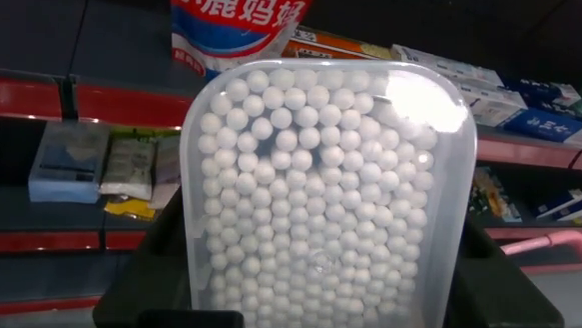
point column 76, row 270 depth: 948 mm
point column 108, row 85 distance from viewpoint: 346 mm
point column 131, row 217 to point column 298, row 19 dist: 548 mm
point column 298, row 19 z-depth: 373 mm
